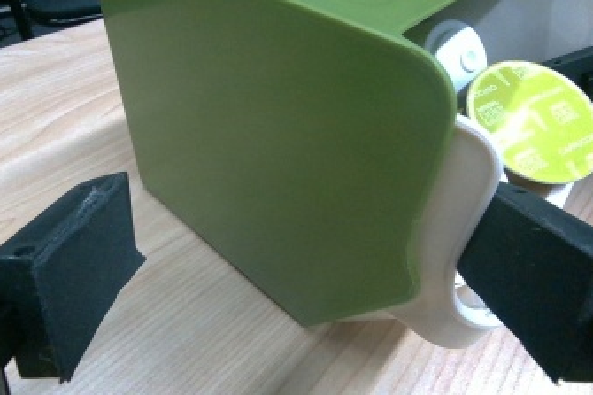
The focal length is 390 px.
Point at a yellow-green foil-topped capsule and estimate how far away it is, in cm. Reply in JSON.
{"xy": [537, 121], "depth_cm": 14.3}
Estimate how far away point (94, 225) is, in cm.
7.8
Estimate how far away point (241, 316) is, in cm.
16.8
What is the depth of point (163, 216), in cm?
20.5
